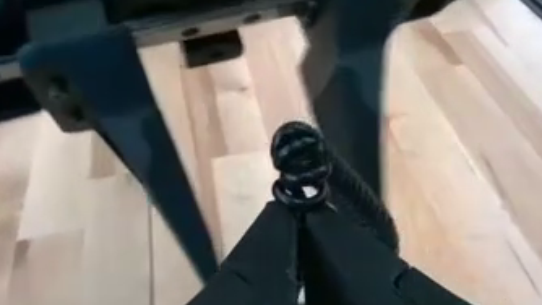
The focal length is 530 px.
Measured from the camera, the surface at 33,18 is 5.2 in away.
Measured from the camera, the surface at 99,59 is 5.0 in away.
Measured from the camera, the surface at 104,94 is 5.2 in away.
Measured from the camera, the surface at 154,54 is 18.6 in away.
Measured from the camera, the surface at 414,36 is 18.6 in away.
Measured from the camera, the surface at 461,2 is 20.1 in away.
